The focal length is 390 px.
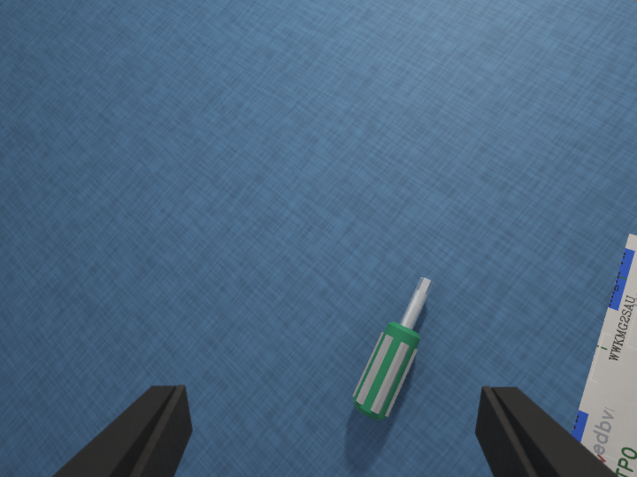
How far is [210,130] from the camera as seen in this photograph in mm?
361

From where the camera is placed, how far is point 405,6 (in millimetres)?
350

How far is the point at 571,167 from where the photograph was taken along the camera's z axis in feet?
0.937

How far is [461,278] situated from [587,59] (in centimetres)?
19.9

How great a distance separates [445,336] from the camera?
27.6 centimetres

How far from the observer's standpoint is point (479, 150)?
30.3 cm

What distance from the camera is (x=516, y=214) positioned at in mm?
286

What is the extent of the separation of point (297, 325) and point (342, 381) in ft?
0.172

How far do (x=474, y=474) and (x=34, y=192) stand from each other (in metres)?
0.451

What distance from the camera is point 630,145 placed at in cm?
28.1

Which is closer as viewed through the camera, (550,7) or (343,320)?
(343,320)

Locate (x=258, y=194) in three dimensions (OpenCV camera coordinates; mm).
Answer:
(-51, -37, 334)

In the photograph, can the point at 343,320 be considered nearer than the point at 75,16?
Yes

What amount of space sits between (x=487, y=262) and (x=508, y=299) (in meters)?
0.028

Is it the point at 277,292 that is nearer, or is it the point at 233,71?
the point at 277,292

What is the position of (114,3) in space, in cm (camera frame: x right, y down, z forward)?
(-22.4, -25.9, 43.0)

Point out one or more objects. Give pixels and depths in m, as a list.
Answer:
- screwdriver [391, 359]: 0.256 m

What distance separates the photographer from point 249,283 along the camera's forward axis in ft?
1.037
